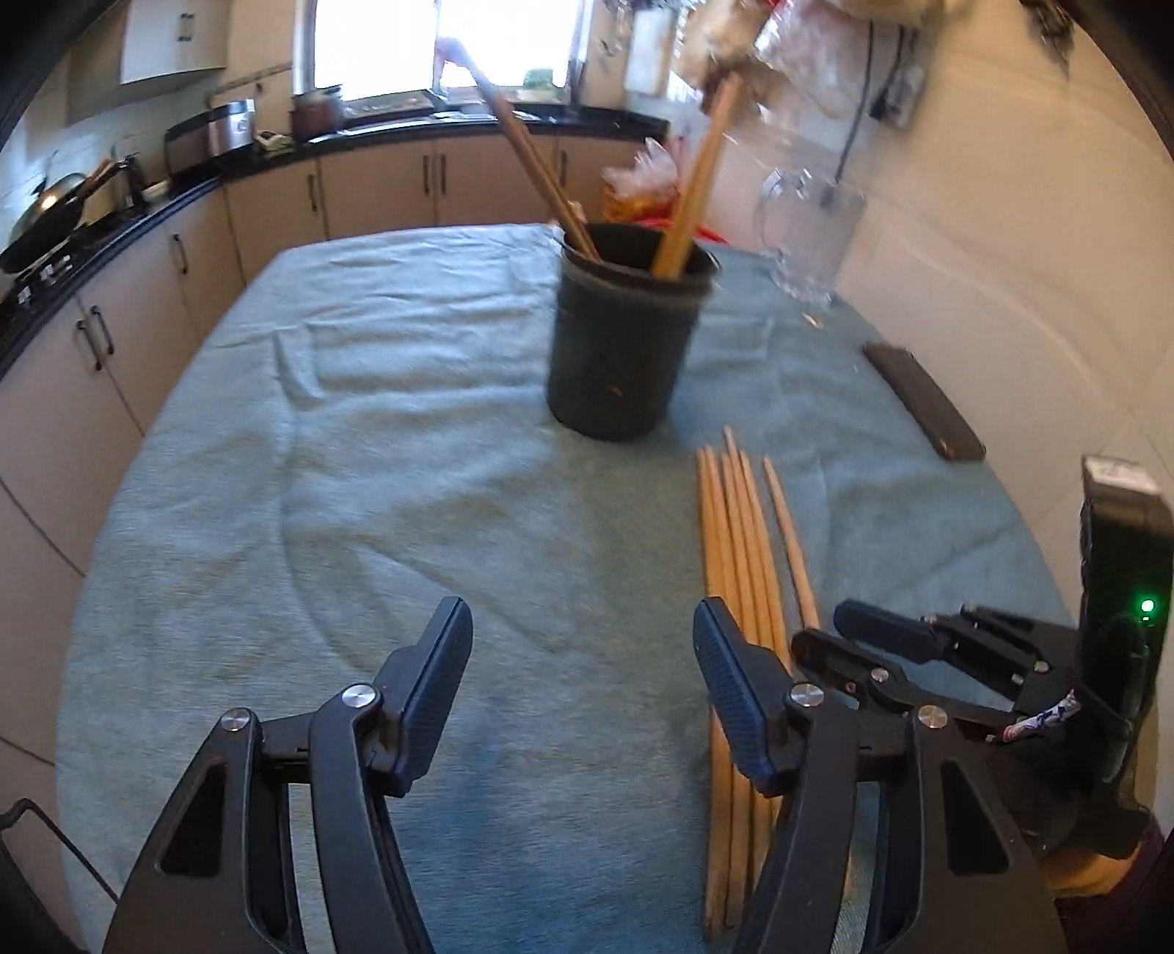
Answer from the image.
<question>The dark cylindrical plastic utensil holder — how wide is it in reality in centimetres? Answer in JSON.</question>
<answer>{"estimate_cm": 7}</answer>
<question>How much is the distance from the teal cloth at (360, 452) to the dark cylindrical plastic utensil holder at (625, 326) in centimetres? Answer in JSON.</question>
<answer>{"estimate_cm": 15}</answer>
